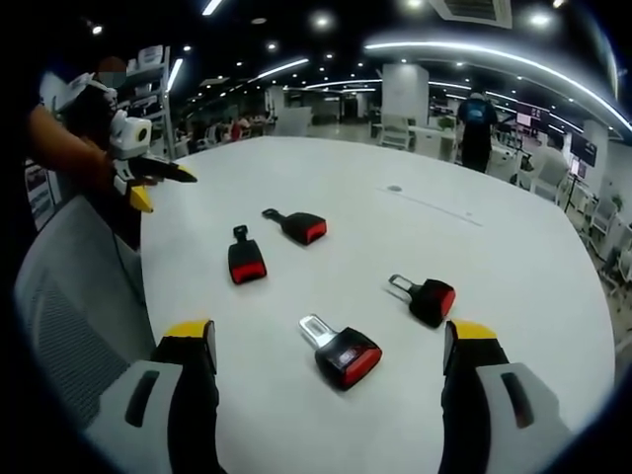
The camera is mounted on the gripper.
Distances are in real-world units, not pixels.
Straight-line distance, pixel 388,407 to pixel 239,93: 712 centimetres.
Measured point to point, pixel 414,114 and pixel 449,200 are 473 centimetres apart.
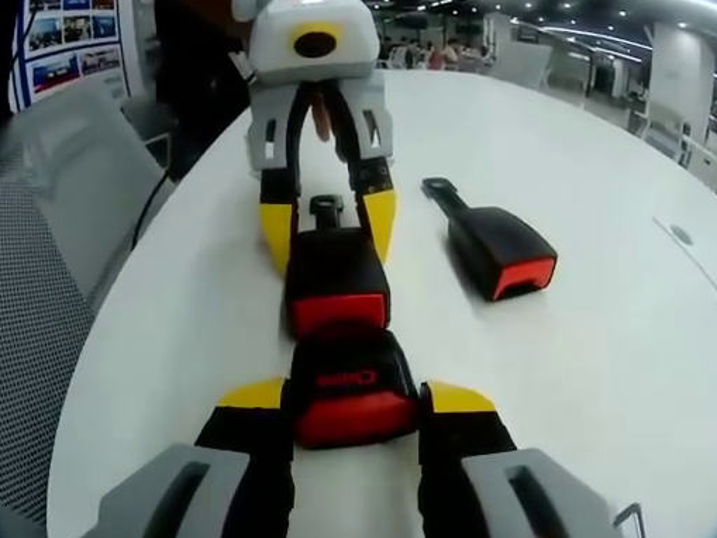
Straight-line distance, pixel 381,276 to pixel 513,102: 89 centimetres.
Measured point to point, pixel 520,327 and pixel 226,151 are 48 centimetres apart.
